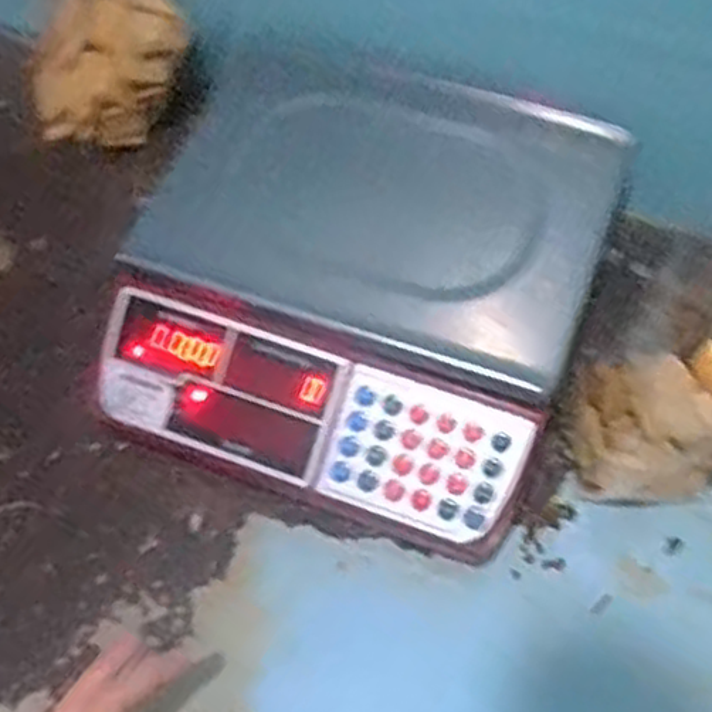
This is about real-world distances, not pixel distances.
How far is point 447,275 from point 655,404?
15.9 cm

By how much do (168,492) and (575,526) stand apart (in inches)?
11.03

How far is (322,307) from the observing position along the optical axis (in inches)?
25.68

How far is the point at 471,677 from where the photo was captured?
615mm

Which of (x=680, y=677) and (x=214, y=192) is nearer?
(x=680, y=677)

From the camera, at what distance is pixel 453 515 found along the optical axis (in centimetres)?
61.0

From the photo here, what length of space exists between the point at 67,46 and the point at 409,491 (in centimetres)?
43.8

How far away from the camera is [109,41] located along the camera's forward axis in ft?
2.524

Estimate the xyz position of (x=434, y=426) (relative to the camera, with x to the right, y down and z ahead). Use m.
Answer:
(0.050, 0.045, 0.616)

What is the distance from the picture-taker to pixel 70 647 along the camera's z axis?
0.622 m

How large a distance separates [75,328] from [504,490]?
1.131 feet

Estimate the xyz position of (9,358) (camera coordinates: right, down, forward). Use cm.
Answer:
(-25.9, 0.2, 72.9)

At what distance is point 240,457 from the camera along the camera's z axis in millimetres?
645

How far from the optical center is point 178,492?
674 millimetres

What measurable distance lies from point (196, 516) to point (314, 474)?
9.5cm

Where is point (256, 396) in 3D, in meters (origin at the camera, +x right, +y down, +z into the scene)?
(-0.066, 0.027, 0.643)

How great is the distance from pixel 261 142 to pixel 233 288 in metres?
0.108

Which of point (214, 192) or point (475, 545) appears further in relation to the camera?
point (214, 192)

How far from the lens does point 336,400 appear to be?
63.0 centimetres

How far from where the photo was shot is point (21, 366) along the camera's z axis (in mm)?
726

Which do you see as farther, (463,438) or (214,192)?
(214,192)
